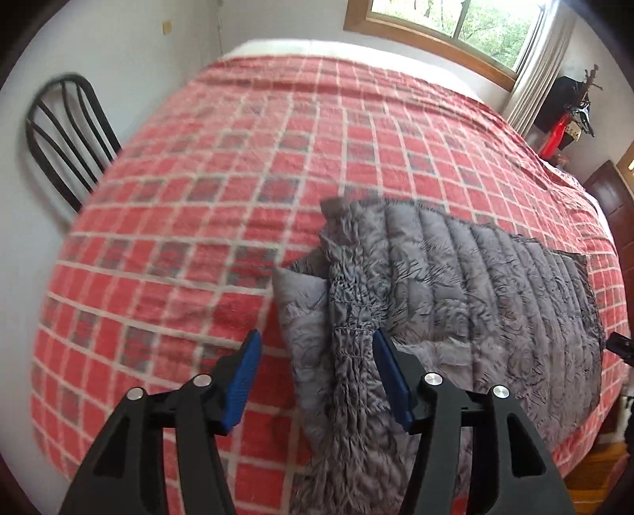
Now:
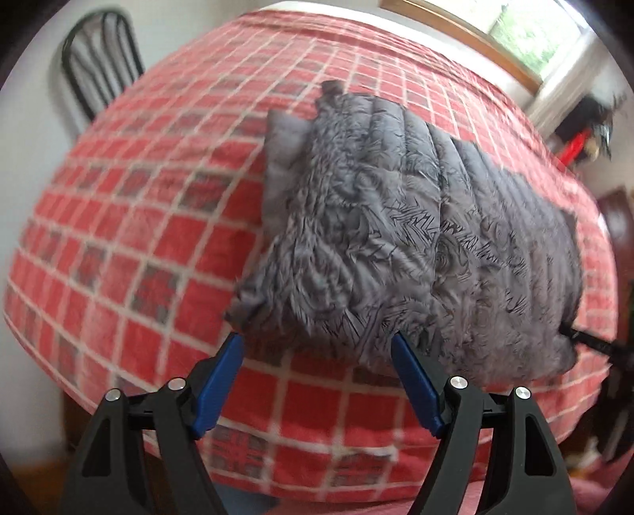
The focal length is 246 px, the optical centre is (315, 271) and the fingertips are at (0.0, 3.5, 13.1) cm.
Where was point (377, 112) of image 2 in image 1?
[394, 237]
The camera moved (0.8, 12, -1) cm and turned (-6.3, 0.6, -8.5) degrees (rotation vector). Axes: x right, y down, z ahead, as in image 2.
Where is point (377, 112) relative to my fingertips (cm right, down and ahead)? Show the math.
In image 1: (394, 237)
Lens distortion: too large to triangulate
Depth ≈ 22.8 cm
Right of the camera ≈ 7.0 cm
Down from the camera ≈ -17.9 cm
From the fingertips = (right, down, depth) − fingertips = (7.0, -17.9, 22.8) − (0.0, 3.5, 13.1) = (7.0, -21.4, 9.7) cm
Would the fingertips close on that exact spot? no
